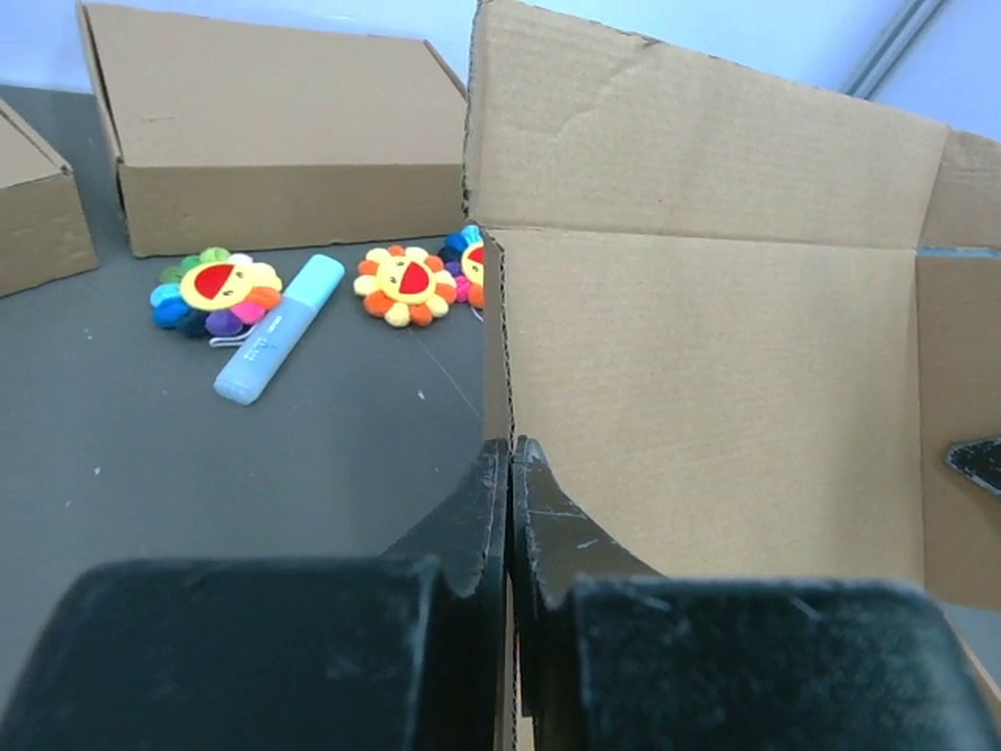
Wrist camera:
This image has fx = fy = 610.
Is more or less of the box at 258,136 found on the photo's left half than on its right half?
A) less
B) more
B)
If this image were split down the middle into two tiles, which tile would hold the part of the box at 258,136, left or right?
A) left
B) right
A)
